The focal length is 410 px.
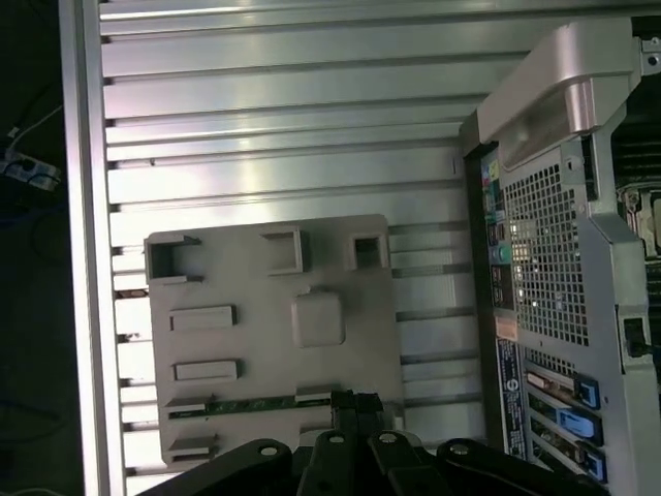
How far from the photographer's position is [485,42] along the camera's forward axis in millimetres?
383

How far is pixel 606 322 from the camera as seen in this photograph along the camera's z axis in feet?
0.71

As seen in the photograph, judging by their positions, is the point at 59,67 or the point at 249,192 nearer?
the point at 249,192

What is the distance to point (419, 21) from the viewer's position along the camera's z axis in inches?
15.12

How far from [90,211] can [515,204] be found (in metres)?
0.37

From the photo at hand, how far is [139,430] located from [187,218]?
196 millimetres

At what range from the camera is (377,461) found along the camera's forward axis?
0.346ft

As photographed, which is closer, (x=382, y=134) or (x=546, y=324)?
(x=546, y=324)

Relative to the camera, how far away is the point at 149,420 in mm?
366

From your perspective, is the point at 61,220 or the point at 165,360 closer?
the point at 165,360

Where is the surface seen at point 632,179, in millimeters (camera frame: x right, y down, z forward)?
(273, -67, 363)

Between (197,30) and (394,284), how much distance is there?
0.30 m

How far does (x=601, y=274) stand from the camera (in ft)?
0.71

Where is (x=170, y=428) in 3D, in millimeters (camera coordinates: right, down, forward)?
(-139, 153, 358)

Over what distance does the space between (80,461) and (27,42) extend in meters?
1.24

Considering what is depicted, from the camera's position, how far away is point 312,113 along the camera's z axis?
38.0cm

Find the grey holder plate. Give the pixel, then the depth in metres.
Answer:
[341, 362], 0.365 metres

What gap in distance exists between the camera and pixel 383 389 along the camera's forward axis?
365 mm
